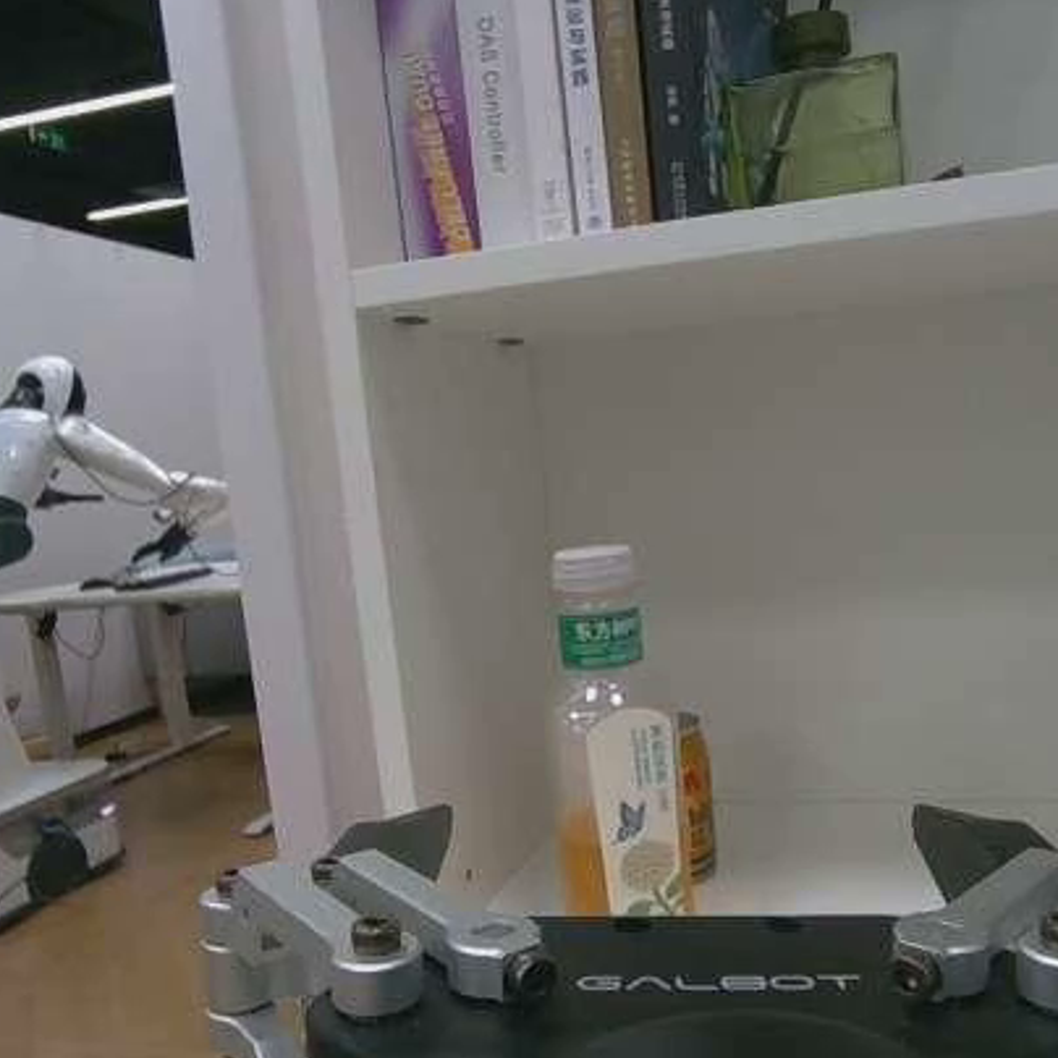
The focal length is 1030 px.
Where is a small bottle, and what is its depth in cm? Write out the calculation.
Pixel: (614, 734)
Endpoints: (555, 737), (675, 726)
Size in pixels = √((675 - 555)² + (737 - 726)²) = 121 px
Actual size ≈ 5.8 cm
Depth = focal length × actual size / size in pixels = 1030 × 5.8 / 121 = 49.4 cm
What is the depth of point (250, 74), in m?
0.747
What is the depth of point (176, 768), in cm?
374.5
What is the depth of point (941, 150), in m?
0.629
